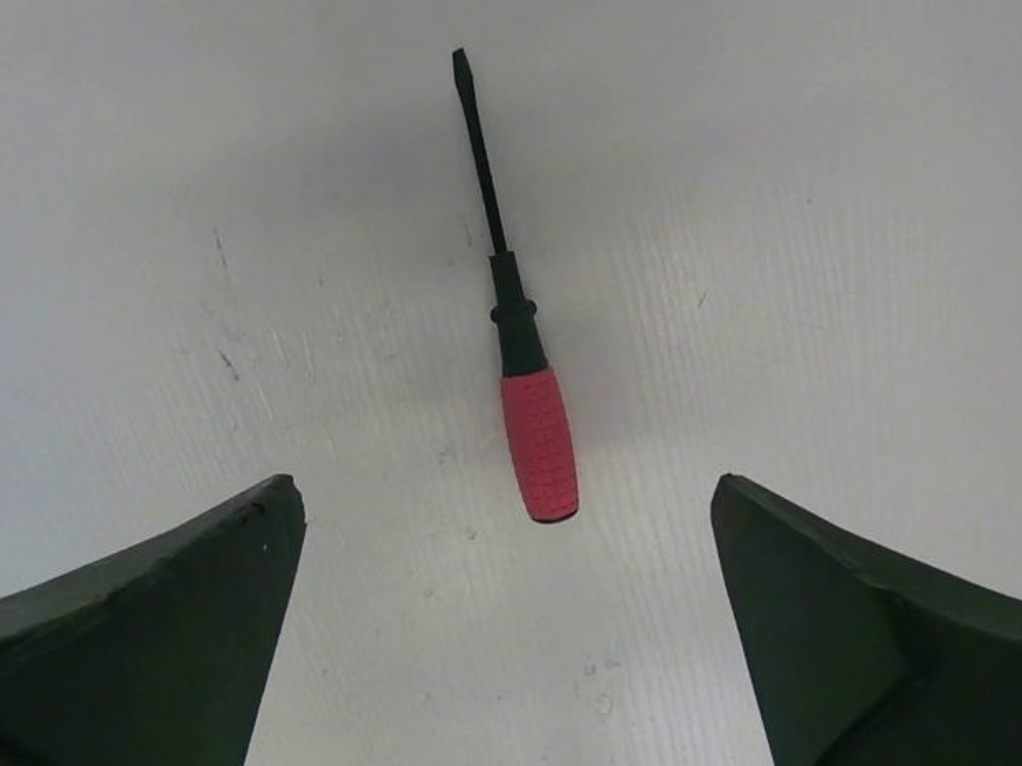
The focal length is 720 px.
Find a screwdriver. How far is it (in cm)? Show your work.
Position in the image: (535, 413)
Edges: (462, 50), (556, 521)
Span in the image = √((556 − 462)² + (521 − 50)²) = 480 px
Actual span ≈ 16.4 cm
Distance from the camera = focal length × actual span / span in the image = 720 × 16.4 / 480 = 24.6 cm
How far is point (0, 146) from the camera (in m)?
0.24
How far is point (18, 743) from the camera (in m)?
0.07
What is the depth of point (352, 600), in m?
0.29
